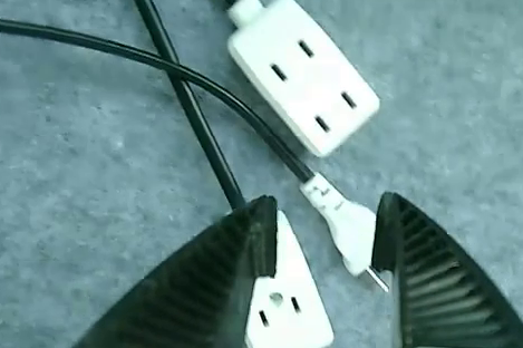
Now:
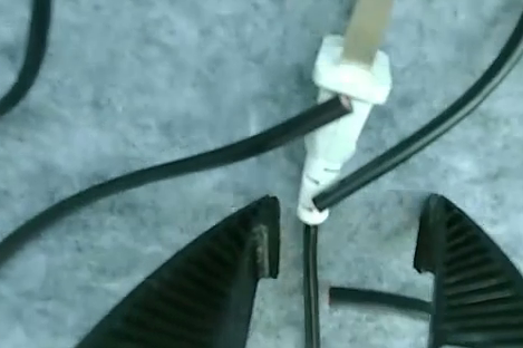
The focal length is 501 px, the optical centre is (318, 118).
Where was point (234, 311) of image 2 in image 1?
on the gripper
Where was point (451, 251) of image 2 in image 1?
on the gripper
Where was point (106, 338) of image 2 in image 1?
on the gripper
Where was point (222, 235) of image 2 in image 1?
on the gripper
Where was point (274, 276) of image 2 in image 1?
on the gripper
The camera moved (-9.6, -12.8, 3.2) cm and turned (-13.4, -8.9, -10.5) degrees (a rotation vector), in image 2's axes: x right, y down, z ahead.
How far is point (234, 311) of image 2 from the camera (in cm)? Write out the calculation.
Match in image 1: it moves with the camera, so can't triangulate
Depth ≈ 9.5 cm
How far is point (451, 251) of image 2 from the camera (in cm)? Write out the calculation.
Match in image 1: it moves with the camera, so can't triangulate
Depth ≈ 10.2 cm
